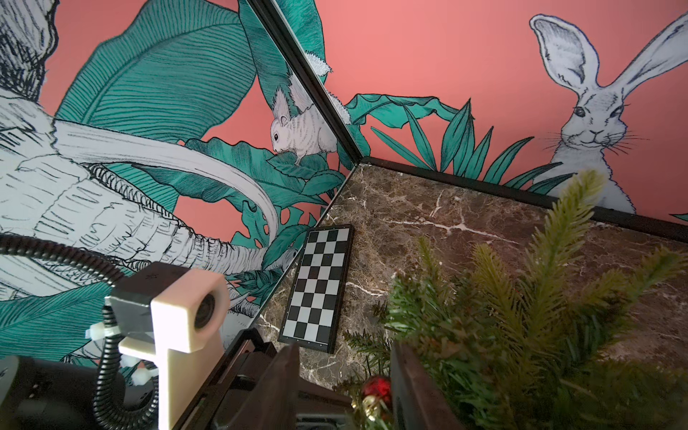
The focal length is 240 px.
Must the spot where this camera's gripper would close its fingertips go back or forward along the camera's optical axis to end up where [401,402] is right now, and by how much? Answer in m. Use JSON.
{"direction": "back", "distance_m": 0.017}

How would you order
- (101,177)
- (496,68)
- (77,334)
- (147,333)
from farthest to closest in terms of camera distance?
(77,334) → (101,177) → (496,68) → (147,333)

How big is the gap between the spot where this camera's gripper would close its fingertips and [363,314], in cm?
44.9

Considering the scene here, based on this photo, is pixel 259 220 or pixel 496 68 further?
pixel 259 220

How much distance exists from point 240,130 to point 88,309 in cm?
43.9

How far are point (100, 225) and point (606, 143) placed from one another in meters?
0.81

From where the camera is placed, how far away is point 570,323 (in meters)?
0.15

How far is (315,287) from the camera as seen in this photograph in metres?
0.59

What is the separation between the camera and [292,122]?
62.7cm

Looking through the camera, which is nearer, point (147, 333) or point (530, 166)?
point (147, 333)

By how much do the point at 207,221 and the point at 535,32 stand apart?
0.64 meters

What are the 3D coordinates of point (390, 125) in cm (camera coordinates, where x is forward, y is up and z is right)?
(58.2, 21.5, 12.2)

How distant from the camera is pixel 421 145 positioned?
56.9 centimetres

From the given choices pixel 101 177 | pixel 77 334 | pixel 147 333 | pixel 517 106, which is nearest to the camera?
pixel 147 333

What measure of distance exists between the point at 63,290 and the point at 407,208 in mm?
689

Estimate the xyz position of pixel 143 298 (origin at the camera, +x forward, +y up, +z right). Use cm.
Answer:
(12.0, -3.6, -9.8)

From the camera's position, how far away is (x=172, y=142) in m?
0.46

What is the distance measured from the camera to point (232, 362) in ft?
0.58

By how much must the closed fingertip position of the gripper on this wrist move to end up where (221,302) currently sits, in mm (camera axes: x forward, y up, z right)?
(51, 4, -73)

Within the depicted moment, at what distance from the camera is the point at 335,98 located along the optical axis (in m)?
0.63

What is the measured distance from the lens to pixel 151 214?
1.560 feet

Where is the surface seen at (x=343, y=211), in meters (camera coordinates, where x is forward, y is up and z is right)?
(0.691, 0.024, 0.009)

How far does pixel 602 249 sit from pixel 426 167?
350mm

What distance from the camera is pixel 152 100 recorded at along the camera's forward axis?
42.4 cm

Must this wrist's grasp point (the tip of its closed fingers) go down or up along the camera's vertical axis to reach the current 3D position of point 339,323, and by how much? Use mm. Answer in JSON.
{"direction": "down", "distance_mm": 162}

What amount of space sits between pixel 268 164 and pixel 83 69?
333 millimetres

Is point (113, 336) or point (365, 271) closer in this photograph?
point (113, 336)
